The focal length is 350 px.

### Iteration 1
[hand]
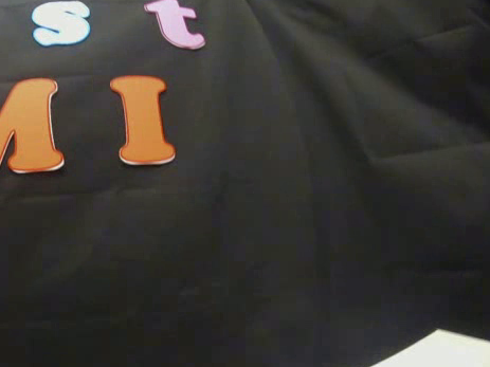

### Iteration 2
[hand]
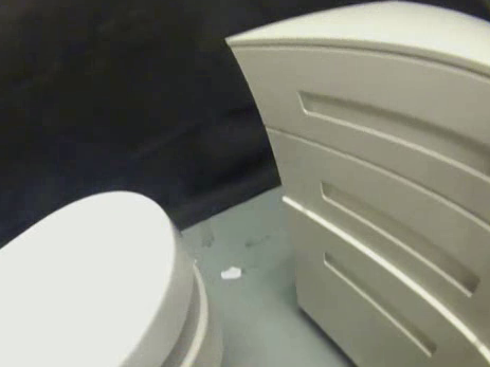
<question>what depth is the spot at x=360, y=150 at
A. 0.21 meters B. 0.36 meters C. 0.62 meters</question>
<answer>B</answer>
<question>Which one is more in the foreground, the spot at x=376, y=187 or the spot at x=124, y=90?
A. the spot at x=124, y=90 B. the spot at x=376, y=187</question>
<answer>B</answer>
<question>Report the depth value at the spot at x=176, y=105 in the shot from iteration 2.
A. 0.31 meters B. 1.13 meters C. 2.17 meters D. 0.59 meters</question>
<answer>B</answer>
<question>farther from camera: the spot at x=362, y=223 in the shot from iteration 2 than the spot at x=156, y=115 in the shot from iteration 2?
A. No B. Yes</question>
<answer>A</answer>
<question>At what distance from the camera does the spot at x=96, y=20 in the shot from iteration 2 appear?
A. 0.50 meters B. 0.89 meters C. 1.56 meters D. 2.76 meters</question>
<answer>B</answer>
